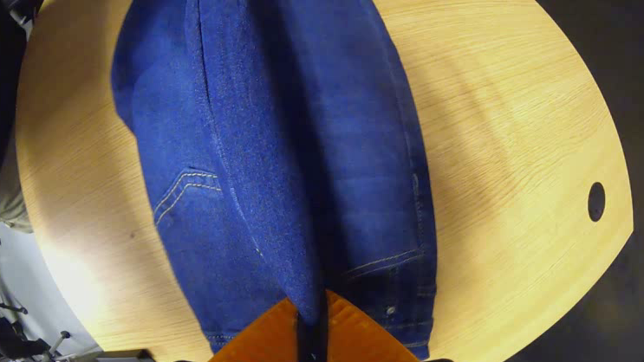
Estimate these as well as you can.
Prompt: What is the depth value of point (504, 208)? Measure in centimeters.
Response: about 21.6 centimeters

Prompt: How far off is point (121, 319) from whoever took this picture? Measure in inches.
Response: about 7.7 inches

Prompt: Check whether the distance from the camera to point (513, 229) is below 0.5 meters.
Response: yes

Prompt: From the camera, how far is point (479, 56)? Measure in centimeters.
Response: about 21.2 centimeters

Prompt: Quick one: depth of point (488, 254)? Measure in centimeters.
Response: about 21.6 centimeters

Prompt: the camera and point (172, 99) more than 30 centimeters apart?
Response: no

